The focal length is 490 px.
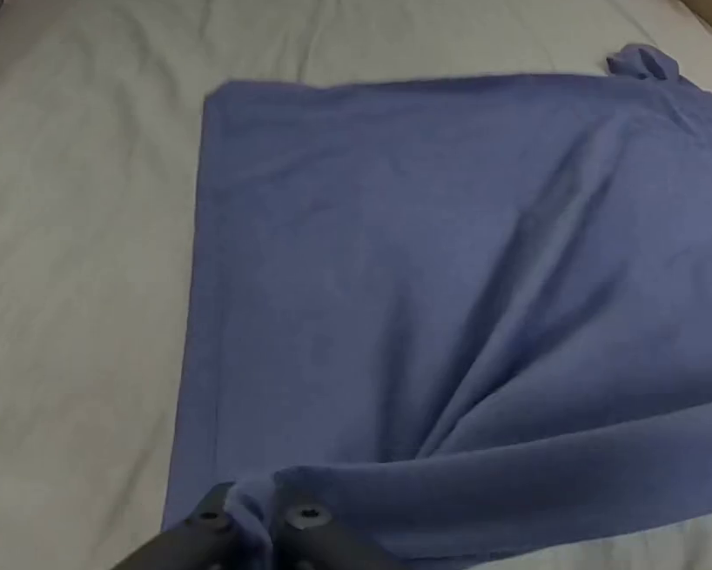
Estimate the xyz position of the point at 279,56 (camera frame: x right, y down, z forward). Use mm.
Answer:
(-72, -241, 480)

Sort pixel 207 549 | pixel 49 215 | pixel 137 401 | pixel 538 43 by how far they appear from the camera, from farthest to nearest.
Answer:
pixel 538 43 → pixel 49 215 → pixel 137 401 → pixel 207 549

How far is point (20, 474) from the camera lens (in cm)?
19.8

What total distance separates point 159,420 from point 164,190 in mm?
181

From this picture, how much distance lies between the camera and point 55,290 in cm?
27.5

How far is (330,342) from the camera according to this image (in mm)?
258

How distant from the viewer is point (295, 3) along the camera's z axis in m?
0.589

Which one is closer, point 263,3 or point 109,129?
point 109,129

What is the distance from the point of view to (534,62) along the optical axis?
1.699 ft

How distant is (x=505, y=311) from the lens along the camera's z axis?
0.884ft

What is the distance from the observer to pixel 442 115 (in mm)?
391

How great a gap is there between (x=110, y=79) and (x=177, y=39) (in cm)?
10.6

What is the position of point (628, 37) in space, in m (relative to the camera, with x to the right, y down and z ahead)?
(0.430, -0.363, 0.630)

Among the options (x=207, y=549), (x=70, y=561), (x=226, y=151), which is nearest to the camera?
(x=207, y=549)

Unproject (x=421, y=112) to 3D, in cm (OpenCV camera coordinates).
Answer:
(5.8, -14.0, 39.3)

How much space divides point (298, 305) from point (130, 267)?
11.3cm

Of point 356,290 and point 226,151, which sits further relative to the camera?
point 226,151

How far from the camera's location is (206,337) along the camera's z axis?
262mm

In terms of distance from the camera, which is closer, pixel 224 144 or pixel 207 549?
pixel 207 549

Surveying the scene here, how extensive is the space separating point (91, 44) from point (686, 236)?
2.154ft

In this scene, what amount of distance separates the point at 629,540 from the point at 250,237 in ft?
0.925

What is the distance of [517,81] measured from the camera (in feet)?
1.422

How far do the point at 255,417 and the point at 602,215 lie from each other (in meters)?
0.267
